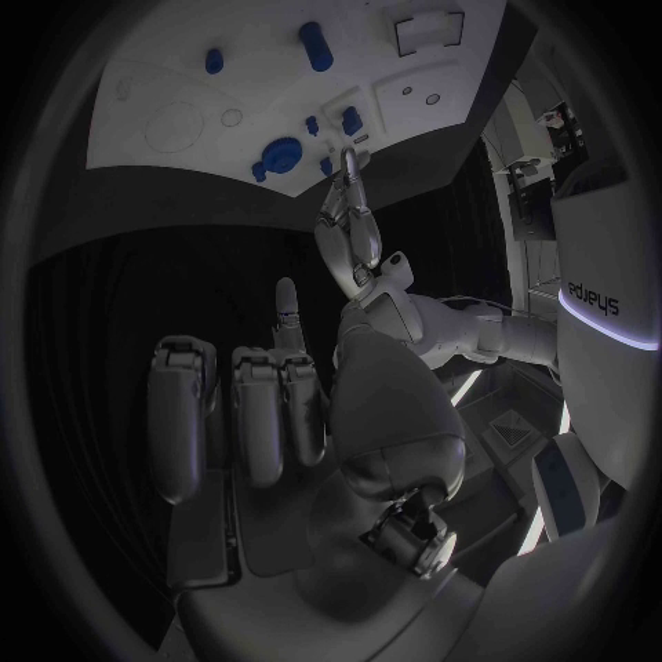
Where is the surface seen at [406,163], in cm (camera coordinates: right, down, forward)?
(19.4, -32.6, 35.7)

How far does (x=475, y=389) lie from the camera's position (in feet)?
6.484

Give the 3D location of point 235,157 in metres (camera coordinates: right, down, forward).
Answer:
(-0.125, -0.189, 0.193)

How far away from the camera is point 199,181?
199mm

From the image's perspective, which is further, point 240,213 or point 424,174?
point 424,174

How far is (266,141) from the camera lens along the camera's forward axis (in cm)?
19.0

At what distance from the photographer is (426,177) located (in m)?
0.458

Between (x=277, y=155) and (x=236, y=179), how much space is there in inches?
3.38

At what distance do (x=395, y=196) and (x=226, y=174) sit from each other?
580mm

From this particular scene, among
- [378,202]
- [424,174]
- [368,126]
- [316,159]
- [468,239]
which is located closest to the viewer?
[368,126]

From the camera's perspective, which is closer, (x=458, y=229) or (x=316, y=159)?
(x=316, y=159)

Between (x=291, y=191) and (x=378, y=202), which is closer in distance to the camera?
(x=291, y=191)

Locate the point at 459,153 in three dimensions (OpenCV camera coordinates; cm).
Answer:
(34.0, -36.1, 31.5)

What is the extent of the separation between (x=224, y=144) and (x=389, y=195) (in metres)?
0.570

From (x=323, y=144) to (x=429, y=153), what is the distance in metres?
0.275

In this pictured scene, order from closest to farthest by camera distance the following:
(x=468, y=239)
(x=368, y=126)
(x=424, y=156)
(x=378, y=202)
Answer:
(x=368, y=126)
(x=424, y=156)
(x=378, y=202)
(x=468, y=239)

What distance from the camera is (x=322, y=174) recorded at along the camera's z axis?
0.328 m

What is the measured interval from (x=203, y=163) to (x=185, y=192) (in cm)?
6.3

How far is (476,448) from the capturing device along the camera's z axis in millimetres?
1640

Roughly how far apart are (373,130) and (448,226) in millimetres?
1276

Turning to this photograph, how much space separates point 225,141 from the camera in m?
0.157

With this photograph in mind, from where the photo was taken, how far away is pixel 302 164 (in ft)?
0.904

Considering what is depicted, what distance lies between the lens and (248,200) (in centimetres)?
32.4
